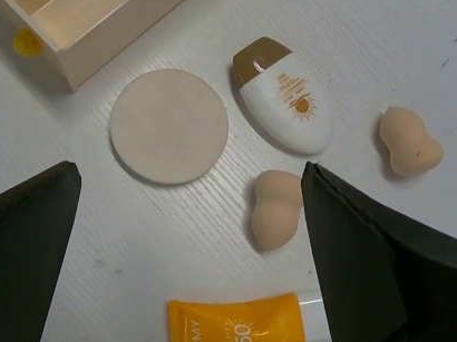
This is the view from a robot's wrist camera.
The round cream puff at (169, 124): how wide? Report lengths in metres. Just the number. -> 0.088
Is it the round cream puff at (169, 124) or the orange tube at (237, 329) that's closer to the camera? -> orange tube
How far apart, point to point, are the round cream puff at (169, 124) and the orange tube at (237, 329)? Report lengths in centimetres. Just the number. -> 14.8
